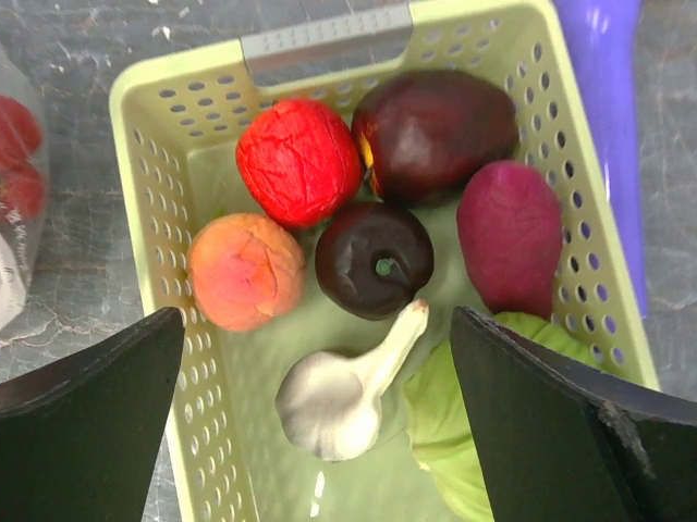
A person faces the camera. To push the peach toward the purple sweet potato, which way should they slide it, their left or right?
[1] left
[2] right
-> 1
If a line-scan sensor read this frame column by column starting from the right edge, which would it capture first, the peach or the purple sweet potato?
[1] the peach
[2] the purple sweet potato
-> 2
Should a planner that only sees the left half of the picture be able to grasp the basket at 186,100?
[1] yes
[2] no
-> 1
